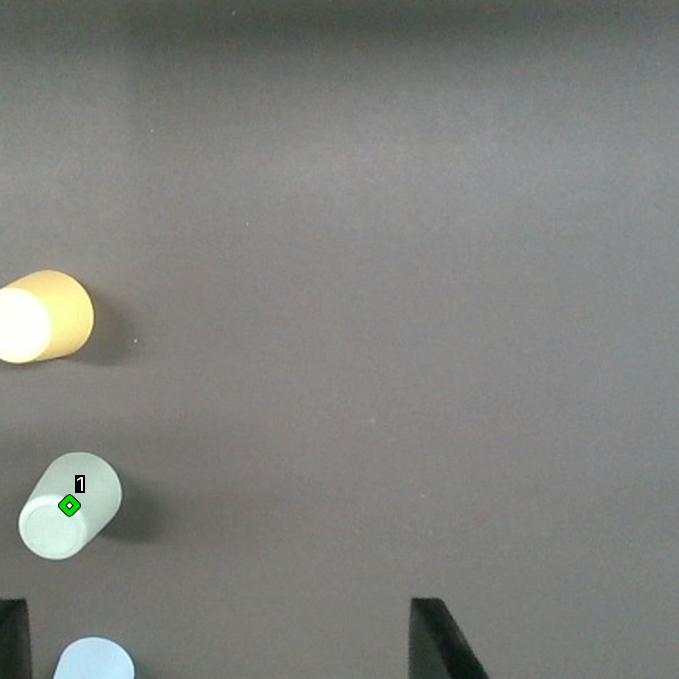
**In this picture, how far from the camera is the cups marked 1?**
52.0 cm

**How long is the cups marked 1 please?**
10.2 cm

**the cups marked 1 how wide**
6.4 cm

